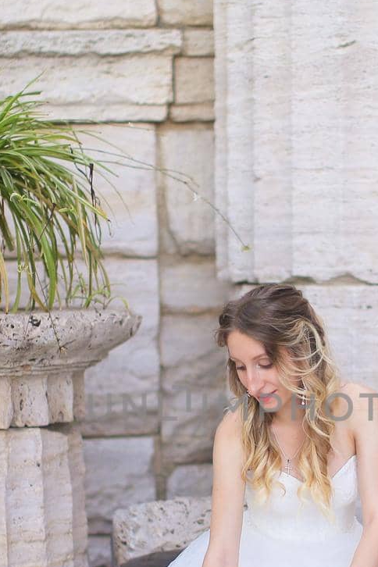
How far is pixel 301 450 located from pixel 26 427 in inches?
33.0

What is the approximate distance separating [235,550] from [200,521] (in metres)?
1.24

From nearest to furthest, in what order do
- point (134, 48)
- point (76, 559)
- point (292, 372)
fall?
1. point (292, 372)
2. point (76, 559)
3. point (134, 48)

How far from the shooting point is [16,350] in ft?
9.56

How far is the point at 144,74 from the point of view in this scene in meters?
4.04

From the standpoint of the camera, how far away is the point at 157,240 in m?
4.10

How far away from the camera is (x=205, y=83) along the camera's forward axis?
409 cm

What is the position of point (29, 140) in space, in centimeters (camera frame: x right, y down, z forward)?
(-40, -36, 314)

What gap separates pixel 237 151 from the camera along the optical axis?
12.1 ft

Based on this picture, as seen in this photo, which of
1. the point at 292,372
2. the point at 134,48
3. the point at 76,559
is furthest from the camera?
the point at 134,48

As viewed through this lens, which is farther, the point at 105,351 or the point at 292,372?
the point at 105,351

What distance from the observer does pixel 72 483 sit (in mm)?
3192

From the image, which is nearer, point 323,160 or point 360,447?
point 360,447

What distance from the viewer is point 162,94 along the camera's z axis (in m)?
4.05

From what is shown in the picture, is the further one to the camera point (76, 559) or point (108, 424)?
point (108, 424)

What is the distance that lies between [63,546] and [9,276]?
4.02 feet

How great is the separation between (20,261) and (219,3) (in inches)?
45.5

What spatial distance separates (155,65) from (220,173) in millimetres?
473

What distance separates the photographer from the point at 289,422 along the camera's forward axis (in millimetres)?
2530

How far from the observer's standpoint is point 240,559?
2496mm

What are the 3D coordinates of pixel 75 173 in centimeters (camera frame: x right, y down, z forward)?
(-37, -35, 399)

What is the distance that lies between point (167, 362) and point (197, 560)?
64.8 inches

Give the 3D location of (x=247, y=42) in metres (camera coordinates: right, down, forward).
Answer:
(0.18, -0.71, 3.64)
